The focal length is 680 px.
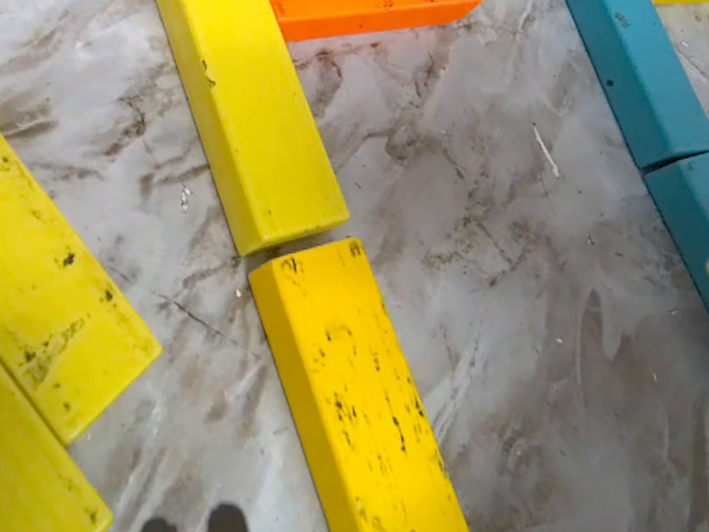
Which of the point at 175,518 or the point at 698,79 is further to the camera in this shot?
the point at 698,79

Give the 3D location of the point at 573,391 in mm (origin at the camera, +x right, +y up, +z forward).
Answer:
(62, -33, 242)

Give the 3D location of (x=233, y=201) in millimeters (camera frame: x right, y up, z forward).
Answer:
(-33, 16, 180)

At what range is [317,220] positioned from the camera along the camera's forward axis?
0.184 metres

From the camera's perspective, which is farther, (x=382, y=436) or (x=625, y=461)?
(x=625, y=461)

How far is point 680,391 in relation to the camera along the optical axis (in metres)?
0.271

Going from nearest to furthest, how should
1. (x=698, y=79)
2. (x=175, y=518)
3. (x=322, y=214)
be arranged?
(x=175, y=518), (x=322, y=214), (x=698, y=79)

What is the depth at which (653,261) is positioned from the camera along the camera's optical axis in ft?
0.932

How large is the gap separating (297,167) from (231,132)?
0.020 m

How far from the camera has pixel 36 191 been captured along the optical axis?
14.4cm

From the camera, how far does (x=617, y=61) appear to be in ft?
0.963

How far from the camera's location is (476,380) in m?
0.221

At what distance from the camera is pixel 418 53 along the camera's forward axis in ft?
0.809

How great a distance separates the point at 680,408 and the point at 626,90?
10.8cm

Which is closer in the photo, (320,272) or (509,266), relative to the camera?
(320,272)

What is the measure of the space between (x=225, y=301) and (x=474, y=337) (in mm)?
81

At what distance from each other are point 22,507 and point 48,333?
0.106 ft

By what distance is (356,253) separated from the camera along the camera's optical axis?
187 mm

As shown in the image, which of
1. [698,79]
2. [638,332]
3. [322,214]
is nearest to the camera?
[322,214]

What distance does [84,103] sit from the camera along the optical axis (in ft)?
0.551

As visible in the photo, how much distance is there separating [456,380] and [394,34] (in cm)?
10.9

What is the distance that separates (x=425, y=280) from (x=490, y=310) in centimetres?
2.4

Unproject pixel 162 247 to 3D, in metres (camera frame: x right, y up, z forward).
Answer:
(-0.050, 0.004, 0.172)
